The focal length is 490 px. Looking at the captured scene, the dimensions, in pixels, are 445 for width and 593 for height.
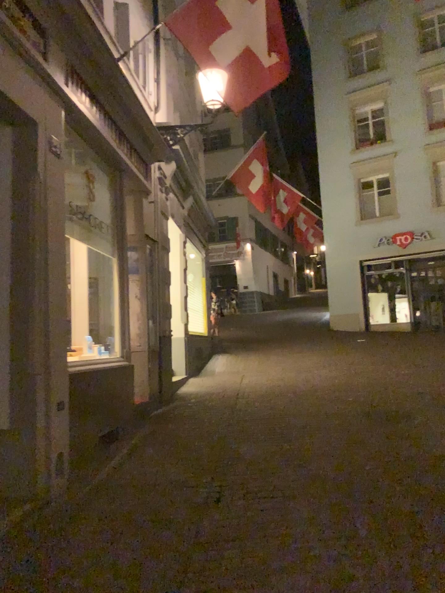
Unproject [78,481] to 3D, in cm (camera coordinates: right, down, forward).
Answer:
(-120, 161, 414)

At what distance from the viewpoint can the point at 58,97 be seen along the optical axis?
431 cm

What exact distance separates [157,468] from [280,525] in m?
1.54

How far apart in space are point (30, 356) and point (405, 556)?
2962mm

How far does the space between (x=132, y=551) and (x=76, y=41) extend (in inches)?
165

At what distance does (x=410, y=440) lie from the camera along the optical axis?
16.0 ft

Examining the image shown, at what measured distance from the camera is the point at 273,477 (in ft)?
13.6

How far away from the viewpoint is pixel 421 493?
368 cm

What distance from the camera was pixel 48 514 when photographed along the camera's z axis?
3.53 meters

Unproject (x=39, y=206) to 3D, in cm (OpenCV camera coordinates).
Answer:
(-149, -69, 404)

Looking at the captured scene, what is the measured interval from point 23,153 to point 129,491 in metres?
2.90

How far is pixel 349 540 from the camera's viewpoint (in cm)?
305

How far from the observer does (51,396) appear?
12.9 feet

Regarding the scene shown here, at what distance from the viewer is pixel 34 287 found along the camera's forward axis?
3975 millimetres

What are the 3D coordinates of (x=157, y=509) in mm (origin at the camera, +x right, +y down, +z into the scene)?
(-473, 1626, 3650)

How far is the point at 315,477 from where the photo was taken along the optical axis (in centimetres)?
408
